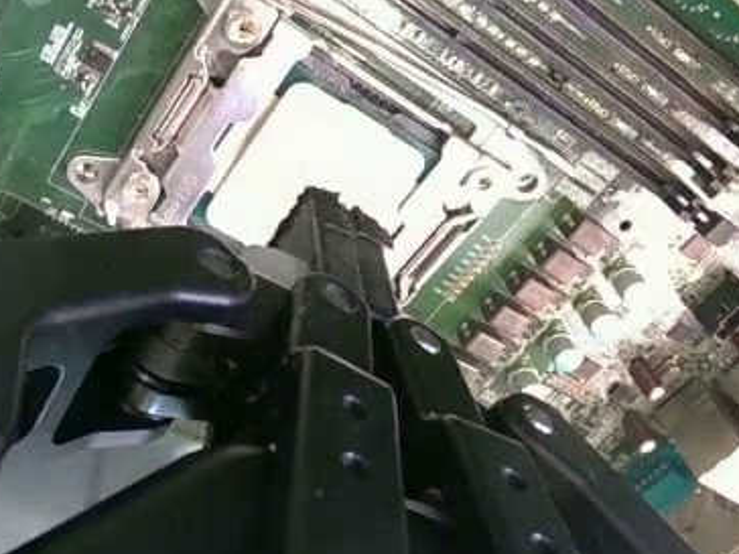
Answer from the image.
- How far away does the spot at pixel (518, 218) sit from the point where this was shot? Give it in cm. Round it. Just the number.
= 21
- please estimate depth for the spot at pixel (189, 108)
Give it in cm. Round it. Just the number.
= 18
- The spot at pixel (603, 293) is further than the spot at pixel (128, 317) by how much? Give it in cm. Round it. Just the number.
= 14
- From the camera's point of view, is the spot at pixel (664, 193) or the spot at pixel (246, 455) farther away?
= spot at pixel (664, 193)
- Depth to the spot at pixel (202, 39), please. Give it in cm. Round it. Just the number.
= 17
